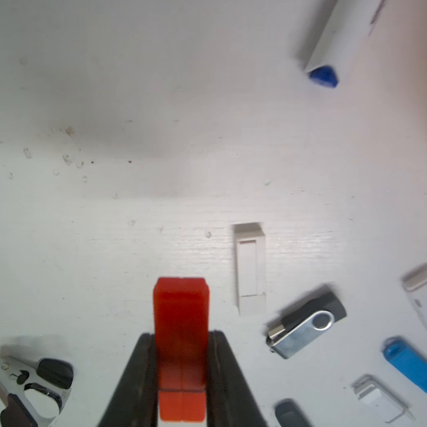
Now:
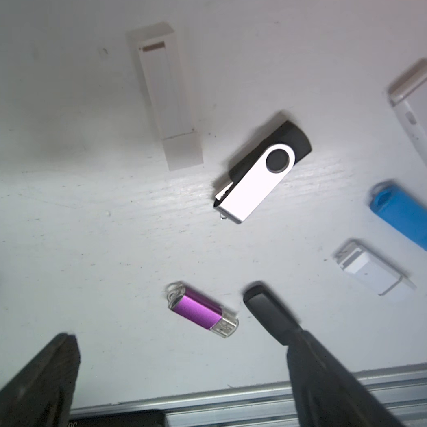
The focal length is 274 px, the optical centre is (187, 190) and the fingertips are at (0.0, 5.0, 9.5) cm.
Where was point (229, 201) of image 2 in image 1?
[281, 343]
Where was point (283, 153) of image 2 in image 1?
[326, 316]
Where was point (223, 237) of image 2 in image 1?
[267, 363]
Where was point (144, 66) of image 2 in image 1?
[238, 251]
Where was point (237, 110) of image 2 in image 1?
[295, 279]
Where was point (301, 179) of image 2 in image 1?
[334, 329]
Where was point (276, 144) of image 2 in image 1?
[322, 310]
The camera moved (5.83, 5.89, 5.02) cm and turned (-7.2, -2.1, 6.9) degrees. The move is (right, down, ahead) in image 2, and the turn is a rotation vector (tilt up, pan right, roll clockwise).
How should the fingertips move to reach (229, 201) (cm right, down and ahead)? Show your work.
Match in image 1: (281, 343)
Lens distortion: small, but non-square pixels can throw off triangulation
Estimated depth: about 14.2 cm
Right of the camera = (x - centre x) * depth / focal length = (229 - 187) * 14.2 / 274 = 2.2 cm
Down from the camera = (y - centre y) * depth / focal length = (201 - 190) * 14.2 / 274 = 0.6 cm
Offset = (right, down, depth) - fingertips = (2.2, 0.6, 14.2) - (0.0, 5.0, 9.5) = (2.2, -4.4, 4.7) cm
Between the fingers? no
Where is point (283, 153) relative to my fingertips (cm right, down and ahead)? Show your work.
Match in image 1: (326, 316)
Lens distortion: small, but non-square pixels can throw off triangulation
Estimated depth: about 13.1 cm
Right of the camera = (x - centre x) * depth / focal length = (283 - 187) * 13.1 / 274 = 4.6 cm
Down from the camera = (y - centre y) * depth / focal length = (153 - 190) * 13.1 / 274 = -1.8 cm
Offset = (right, down, depth) - fingertips = (4.6, -1.8, 13.1) - (0.0, 5.0, 9.5) = (4.6, -6.8, 3.6) cm
Between the fingers? no
